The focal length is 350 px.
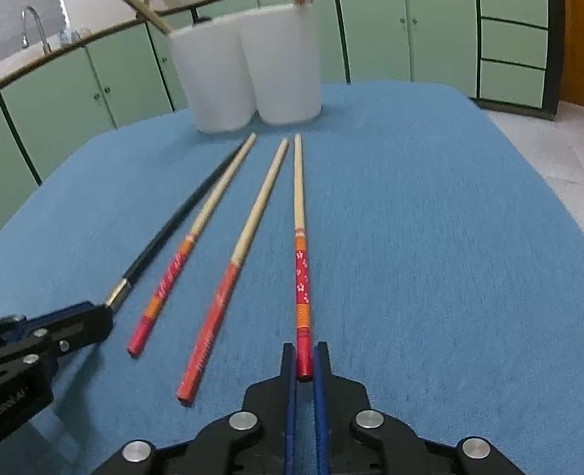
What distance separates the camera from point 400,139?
10.89 inches

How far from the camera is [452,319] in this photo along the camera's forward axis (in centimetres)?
13.6

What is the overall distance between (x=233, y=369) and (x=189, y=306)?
0.048 meters

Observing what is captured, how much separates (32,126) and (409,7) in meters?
1.838

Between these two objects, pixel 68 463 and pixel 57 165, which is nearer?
pixel 68 463

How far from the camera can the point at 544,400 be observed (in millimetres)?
96

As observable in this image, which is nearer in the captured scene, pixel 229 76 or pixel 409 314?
pixel 409 314

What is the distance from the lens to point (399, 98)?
361 mm

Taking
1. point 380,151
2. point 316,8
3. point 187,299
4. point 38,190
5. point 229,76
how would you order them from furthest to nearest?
1. point 316,8
2. point 38,190
3. point 229,76
4. point 380,151
5. point 187,299

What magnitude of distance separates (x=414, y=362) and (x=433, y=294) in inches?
1.47

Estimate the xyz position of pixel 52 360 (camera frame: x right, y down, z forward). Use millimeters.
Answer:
(-98, 48, 109)

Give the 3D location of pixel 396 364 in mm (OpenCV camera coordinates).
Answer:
(42, 50, 126)

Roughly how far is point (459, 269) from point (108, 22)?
2.570m

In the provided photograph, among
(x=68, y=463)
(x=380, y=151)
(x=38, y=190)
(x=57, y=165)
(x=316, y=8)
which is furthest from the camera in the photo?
(x=316, y=8)

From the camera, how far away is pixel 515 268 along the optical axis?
150 millimetres

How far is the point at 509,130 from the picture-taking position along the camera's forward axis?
1359 mm

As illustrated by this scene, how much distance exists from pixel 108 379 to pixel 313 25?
327mm

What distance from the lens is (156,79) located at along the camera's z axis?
1.701 metres

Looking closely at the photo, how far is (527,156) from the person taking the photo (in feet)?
3.826

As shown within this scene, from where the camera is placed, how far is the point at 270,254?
19.1cm

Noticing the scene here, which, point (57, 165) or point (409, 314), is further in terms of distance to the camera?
point (57, 165)

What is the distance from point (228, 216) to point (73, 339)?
0.419ft

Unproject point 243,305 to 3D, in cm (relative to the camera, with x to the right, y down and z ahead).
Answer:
(-2.4, 3.3, 16.6)
